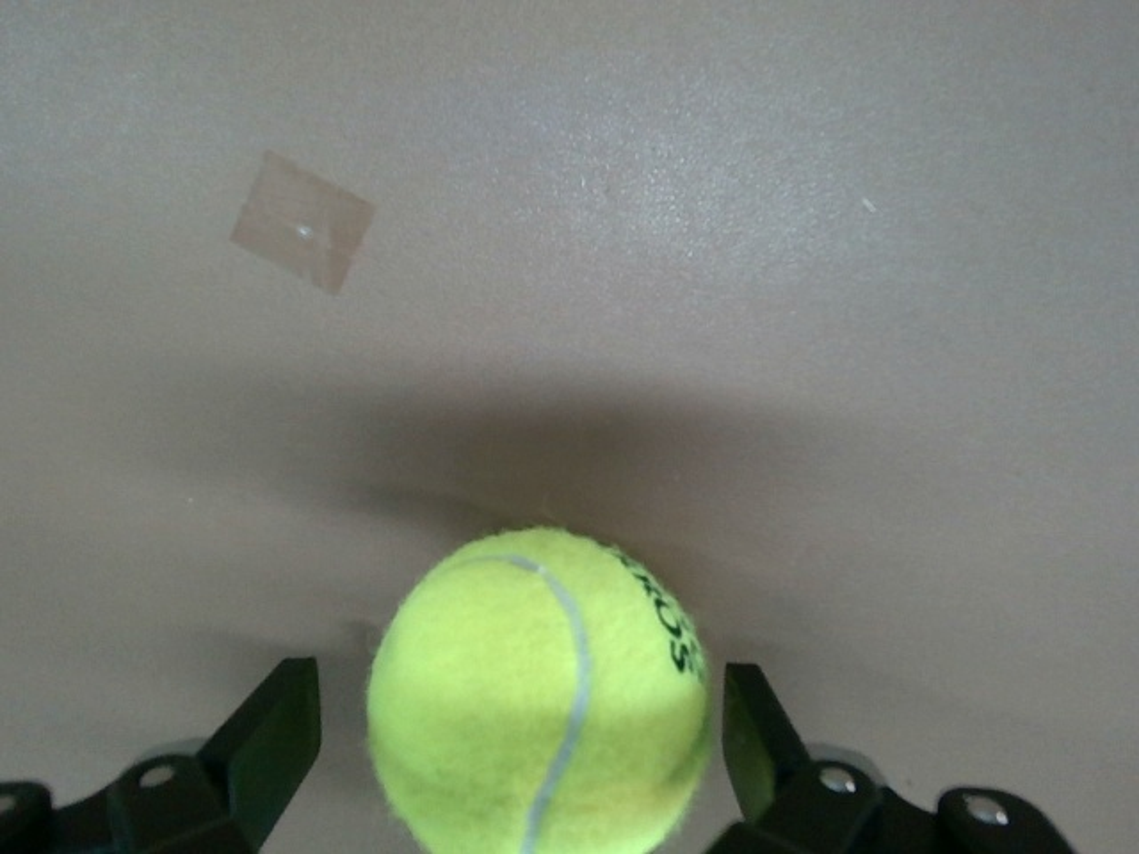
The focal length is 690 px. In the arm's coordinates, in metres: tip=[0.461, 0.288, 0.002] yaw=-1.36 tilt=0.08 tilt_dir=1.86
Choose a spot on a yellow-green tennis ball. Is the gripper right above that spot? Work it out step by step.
Yellow-green tennis ball: pixel (540, 701)
Where the gripper would land: (528, 680)
Offset right in the picture ~ 0.008 m
Offset up in the picture ~ 0.019 m (measured parallel to the ground, though from here the point appears below the landing spot)
Picture right, in the arm's axes = (cos(yaw), sin(yaw)) = (cos(-1.36), sin(-1.36)) = (0.209, -0.978)
Picture up, in the arm's axes = (-sin(yaw), cos(yaw)) = (0.978, 0.209)
Move = offset right * picture right + offset up * picture up = 0.008 * (0.209, -0.978) + 0.019 * (0.978, 0.209) = (0.020, -0.004) m
Target = tip + move = (0.461, 0.288) + (0.020, -0.004) = (0.481, 0.284) m
Length of the move = sqrt(0.020**2 + (-0.004)**2) = 0.02040 m
Lined up (within 0.02 m)? 0.02040 >= 0.02, so no
